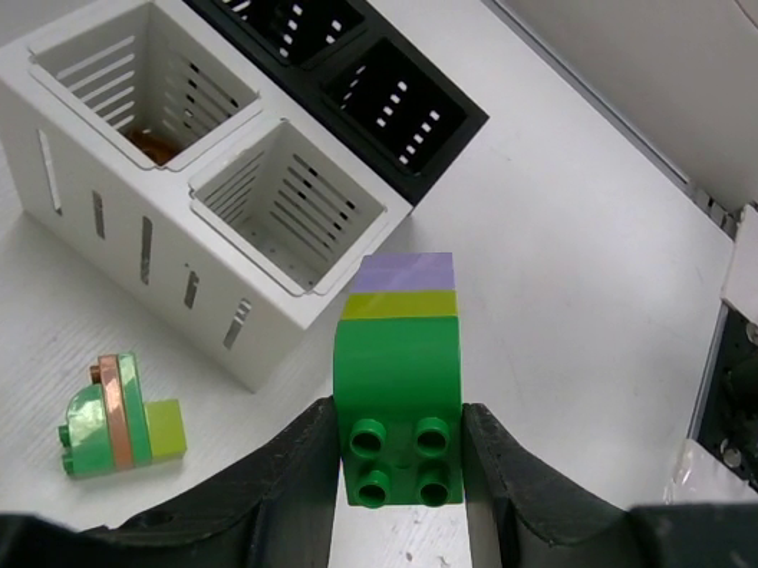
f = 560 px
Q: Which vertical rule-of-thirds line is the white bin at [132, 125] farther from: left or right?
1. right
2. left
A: 1
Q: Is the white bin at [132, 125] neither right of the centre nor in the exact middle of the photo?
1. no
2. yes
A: 2
